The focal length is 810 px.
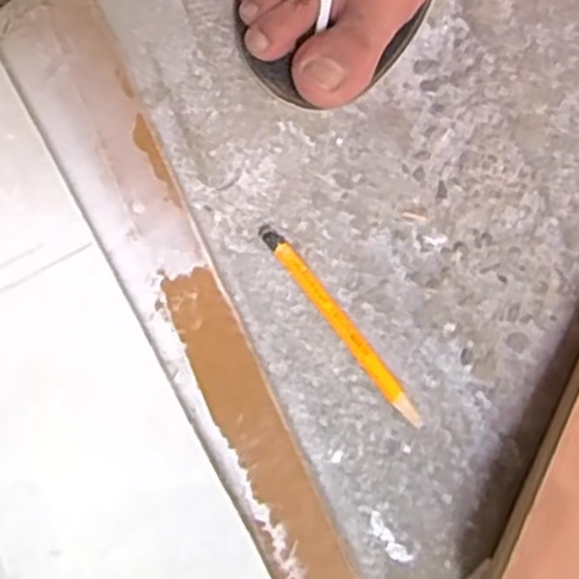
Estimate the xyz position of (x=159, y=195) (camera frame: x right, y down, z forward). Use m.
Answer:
(-0.059, -0.043, 0.361)

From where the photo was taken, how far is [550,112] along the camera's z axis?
1.291ft

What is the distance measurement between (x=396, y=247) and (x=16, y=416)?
0.178 m

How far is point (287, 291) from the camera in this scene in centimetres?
36.6

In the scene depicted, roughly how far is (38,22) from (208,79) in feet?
0.303

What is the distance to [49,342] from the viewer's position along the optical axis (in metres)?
0.330

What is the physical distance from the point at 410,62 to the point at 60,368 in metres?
0.229

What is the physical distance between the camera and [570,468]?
317mm

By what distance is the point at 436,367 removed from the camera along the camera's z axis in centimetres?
35.9

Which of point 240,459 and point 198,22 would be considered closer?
point 240,459

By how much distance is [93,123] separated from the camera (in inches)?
14.75

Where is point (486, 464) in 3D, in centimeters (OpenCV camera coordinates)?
(7.9, 6.8, 34.8)

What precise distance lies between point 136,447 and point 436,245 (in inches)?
6.26

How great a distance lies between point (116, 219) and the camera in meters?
0.357

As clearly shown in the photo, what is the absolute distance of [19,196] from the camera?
34.5 cm

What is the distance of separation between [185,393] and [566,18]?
272 millimetres

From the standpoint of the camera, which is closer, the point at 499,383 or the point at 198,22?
the point at 499,383

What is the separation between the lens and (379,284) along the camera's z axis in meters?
0.370

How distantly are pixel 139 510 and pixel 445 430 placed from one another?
0.128 m

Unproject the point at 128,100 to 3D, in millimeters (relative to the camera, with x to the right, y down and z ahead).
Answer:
(-78, -92, 379)

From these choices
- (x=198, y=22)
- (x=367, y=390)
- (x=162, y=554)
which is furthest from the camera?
(x=198, y=22)

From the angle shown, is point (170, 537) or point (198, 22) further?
point (198, 22)

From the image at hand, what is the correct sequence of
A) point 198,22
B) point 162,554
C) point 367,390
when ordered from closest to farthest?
point 162,554, point 367,390, point 198,22
